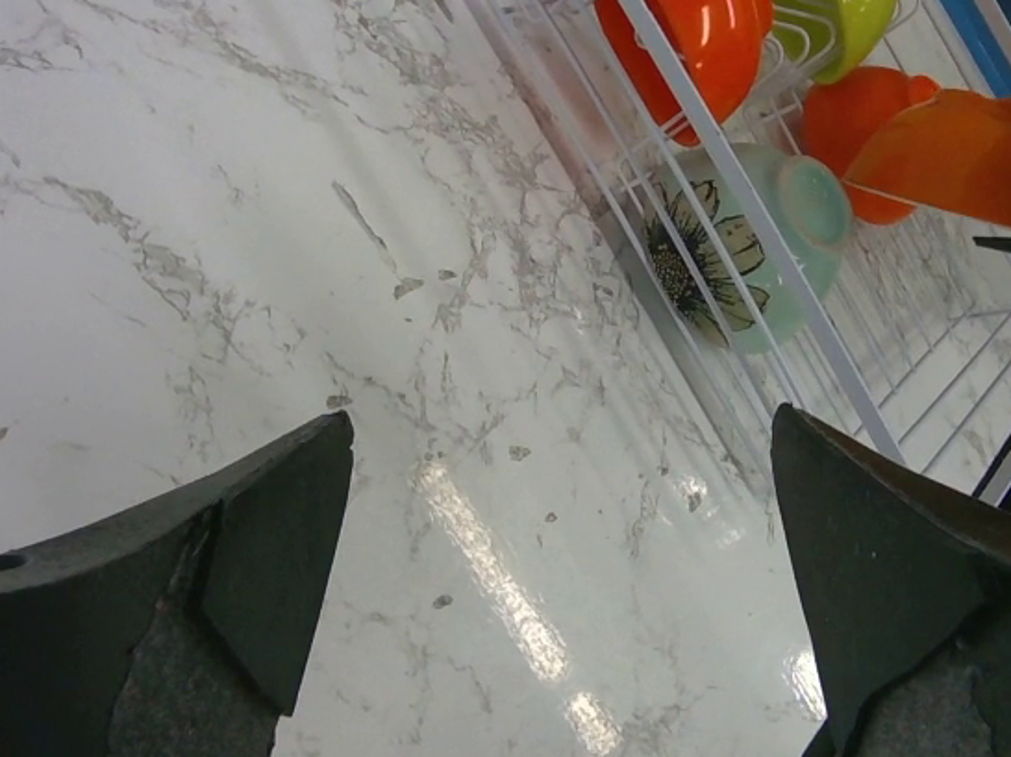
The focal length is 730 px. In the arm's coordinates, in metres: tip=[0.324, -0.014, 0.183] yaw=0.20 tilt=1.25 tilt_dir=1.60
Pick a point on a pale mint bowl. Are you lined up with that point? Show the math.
Pale mint bowl: at (802, 195)
Going straight down, the gripper lands at: (370, 507)
Offset right in the picture ≈ 0.177 m
Offset up in the picture ≈ 0.149 m
Picture right, in the arm's axes = (cos(yaw), sin(yaw)) = (cos(0.20), sin(0.20)) = (0.980, 0.199)
Picture up, in the arm's axes = (-sin(yaw), cos(yaw)) = (-0.199, 0.980)
Move = offset right × picture right + offset up × picture up = 0.177 × (0.980, 0.199) + 0.149 × (-0.199, 0.980) = (0.144, 0.181) m
Goal = tip + move = (0.324, -0.014) + (0.144, 0.181) = (0.468, 0.167) m
Distance to move = √(0.144² + 0.181²) = 0.231 m
Lined up (within 0.02 m)? 0.231 ≥ 0.02, so no
